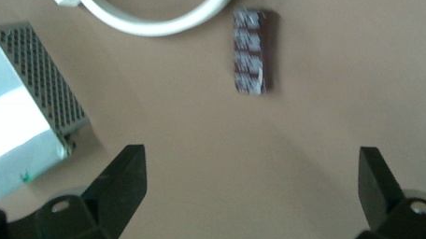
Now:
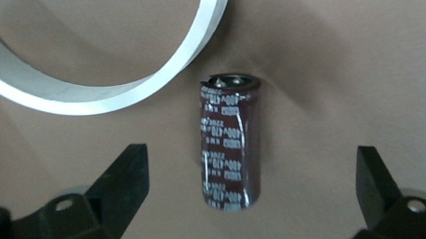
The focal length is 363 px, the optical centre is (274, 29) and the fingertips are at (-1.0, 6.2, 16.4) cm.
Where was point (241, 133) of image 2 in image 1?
[261, 41]
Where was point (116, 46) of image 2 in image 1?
out of view
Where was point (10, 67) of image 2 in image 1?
[105, 4]
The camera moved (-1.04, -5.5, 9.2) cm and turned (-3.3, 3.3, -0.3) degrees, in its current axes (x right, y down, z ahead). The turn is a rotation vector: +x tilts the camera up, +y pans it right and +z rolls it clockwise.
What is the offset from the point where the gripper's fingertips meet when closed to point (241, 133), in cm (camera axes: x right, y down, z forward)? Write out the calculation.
Same point in image 1: (261, 41)
Lens distortion: small
With the camera's turn undone = (261, 41) rotated by (3.3, -3.3, 0.3) degrees = (240, 20)
Disparity in y = 20 - 133 = -113 px
Pixels from centre = 20 - 29 = -9 px
Depth = (focal length * move down - pixels from centre * move ahead) / disparity = (363 * (-5.5) - (-9) * 9.2) / (-113) = (-1996.5 - (-82.8)) / (-113) = -1913.7 / (-113) = 16.9 cm
Right of the camera = (x - centre x) * depth / focal length = (241 - 274) * 16.9 / 363 = -1.5 cm
Down from the camera = (y - centre y) * depth / focal length = (133 - 29) * 16.9 / 363 = 4.8 cm
From the fingertips = (right, down, depth) - fingertips = (-1.5, 4.8, 16.9) - (-1.0, 6.2, 16.4) = (-0.5, -1.4, 0.5) cm
Between the fingers? maybe
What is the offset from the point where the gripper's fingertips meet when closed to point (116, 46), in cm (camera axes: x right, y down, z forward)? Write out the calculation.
Same point in image 1: out of view, so can't triangulate
Depth by eye: about 19.5 cm
Right of the camera = (x - centre x) * depth / focal length = (116 - 274) * 19.5 / 363 = -8.5 cm
Down from the camera = (y - centre y) * depth / focal length = (46 - 29) * 19.5 / 363 = 0.9 cm
From the fingertips = (right, down, depth) - fingertips = (-8.5, 0.9, 19.5) - (-1.0, 6.2, 16.4) = (-7.5, -5.3, 3.1) cm
Between the fingers? no
